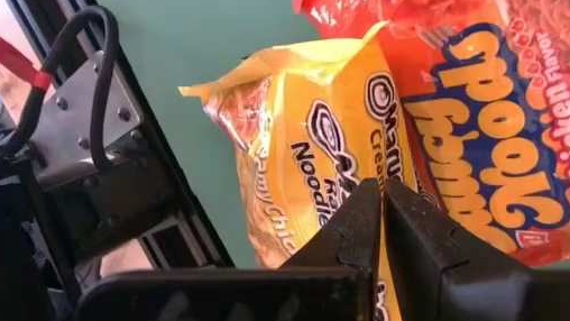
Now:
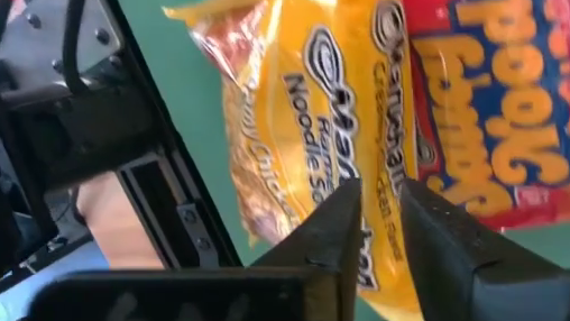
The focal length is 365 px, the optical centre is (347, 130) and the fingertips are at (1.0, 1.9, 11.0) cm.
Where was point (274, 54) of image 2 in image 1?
[280, 126]
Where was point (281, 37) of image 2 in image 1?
[285, 111]
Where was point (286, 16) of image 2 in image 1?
[288, 92]
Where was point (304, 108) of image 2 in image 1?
[312, 171]
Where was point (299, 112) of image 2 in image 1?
[307, 176]
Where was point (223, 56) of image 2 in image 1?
[235, 128]
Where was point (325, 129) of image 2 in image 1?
[333, 190]
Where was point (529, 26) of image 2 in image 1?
[506, 84]
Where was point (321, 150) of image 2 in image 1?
[330, 208]
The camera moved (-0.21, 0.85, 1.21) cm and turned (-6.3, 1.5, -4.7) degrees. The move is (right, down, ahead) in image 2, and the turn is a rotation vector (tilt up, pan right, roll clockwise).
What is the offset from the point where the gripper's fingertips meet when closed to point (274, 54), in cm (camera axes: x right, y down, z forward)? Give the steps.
Same point in image 1: (280, 126)
Lens distortion: small
Corrected for the turn = (280, 126) rotated by (6.3, -1.5, 4.7) degrees = (272, 80)
Shift in y = 80 - 54 = 26 px
Pixels from centre = 80 - 130 = -50 px
Depth = (focal length · move down - pixels from centre · move ahead) / shift = (365 · 0.85 - (-50) · 1.21) / 26 = (310.25 - (-60.5)) / 26 = 370.75 / 26 = 14.3 cm
Right of the camera = (x - centre x) · depth / focal length = (274 - 347) · 14.3 / 365 = -2.9 cm
Down from the camera = (y - centre y) · depth / focal length = (54 - 130) · 14.3 / 365 = -3.0 cm
From the fingertips = (right, down, depth) - fingertips = (-2.9, -3.0, 14.3) - (1.0, 1.9, 11.0) = (-3.9, -4.9, 3.3) cm
Would closing now pinch that exact spot? no
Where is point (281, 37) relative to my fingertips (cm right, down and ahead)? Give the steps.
Same point in image 1: (285, 111)
Lens distortion: small
Corrected for the turn = (285, 111) rotated by (6.3, -1.5, 4.7) degrees = (278, 65)
Shift in y = 65 - 37 = 28 px
Pixels from centre = 65 - 130 = -65 px
Depth = (focal length · move down - pixels from centre · move ahead) / shift = (365 · 0.85 - (-65) · 1.21) / 28 = (310.25 - (-78.65)) / 28 = 388.9 / 28 = 13.9 cm
Right of the camera = (x - centre x) · depth / focal length = (281 - 347) · 13.9 / 365 = -2.5 cm
Down from the camera = (y - centre y) · depth / focal length = (37 - 130) · 13.9 / 365 = -3.5 cm
From the fingertips = (right, down, depth) - fingertips = (-2.5, -3.5, 13.9) - (1.0, 1.9, 11.0) = (-3.5, -5.4, 2.9) cm
Would closing now pinch that exact spot? no
